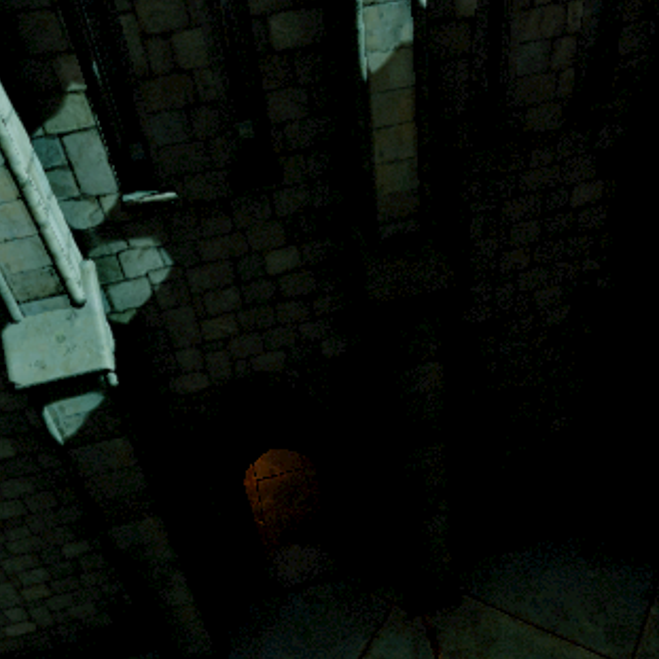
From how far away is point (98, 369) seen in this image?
590 centimetres

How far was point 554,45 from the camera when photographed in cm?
600

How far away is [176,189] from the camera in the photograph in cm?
604

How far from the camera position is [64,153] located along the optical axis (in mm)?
5634

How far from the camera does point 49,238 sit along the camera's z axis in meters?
5.52

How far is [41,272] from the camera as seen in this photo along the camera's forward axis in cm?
572

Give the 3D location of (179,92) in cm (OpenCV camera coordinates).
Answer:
(-121, -191, 554)

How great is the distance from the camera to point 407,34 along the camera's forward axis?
5.20 metres

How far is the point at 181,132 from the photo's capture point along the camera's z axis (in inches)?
226

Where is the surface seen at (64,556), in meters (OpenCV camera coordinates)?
(-3.23, 2.78, 8.27)

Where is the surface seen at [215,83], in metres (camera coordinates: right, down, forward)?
(-0.92, -1.99, 5.55)

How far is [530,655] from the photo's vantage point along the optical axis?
8.61 metres
